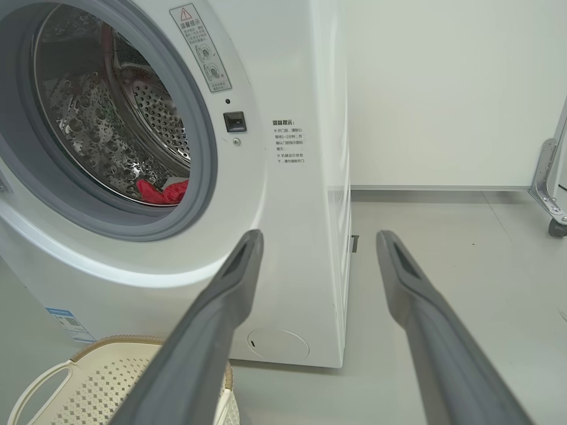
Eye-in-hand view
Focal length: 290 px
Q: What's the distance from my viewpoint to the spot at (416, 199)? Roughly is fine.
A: 97 cm
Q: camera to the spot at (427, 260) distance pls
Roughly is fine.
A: 70 cm
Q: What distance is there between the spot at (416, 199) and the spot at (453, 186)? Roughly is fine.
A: 13 cm
